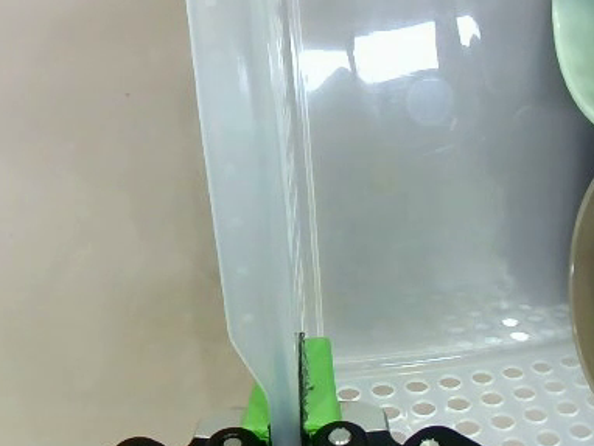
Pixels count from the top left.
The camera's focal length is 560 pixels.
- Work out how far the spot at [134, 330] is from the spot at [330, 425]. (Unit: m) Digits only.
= 0.115
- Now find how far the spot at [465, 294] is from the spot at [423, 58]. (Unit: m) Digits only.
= 0.084
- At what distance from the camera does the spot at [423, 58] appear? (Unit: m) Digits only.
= 0.169
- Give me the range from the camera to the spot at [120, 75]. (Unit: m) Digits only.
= 0.171
